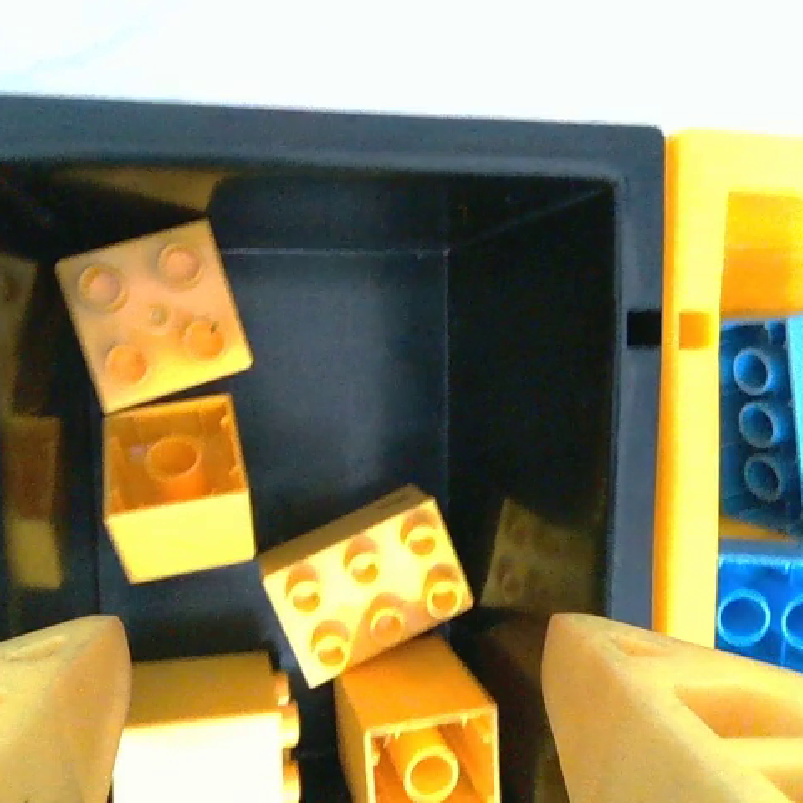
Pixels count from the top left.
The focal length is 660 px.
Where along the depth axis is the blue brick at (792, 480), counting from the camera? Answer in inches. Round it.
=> 7
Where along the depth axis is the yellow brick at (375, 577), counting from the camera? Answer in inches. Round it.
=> 6
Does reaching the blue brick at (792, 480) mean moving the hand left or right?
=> right
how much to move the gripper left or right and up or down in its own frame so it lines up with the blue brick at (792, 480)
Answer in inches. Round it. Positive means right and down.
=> (5, 1)
